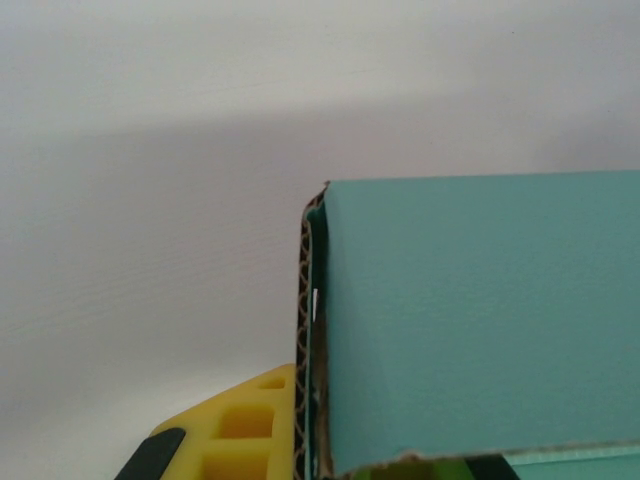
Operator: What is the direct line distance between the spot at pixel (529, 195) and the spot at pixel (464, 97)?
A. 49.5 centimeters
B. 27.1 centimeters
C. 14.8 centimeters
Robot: B. 27.1 centimeters
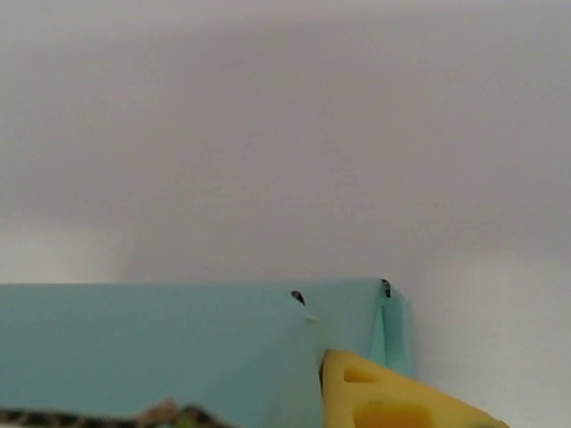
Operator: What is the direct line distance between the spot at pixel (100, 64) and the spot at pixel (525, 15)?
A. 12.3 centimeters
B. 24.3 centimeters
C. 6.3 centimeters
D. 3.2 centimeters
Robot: B. 24.3 centimeters
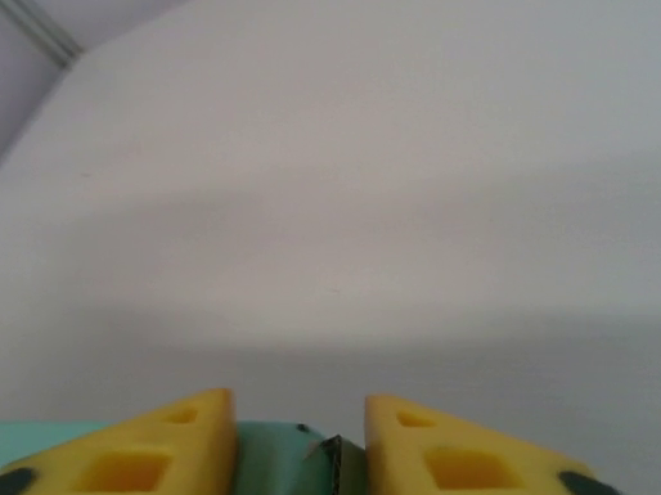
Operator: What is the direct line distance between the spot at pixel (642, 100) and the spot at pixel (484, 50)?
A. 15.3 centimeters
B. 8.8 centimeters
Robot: B. 8.8 centimeters
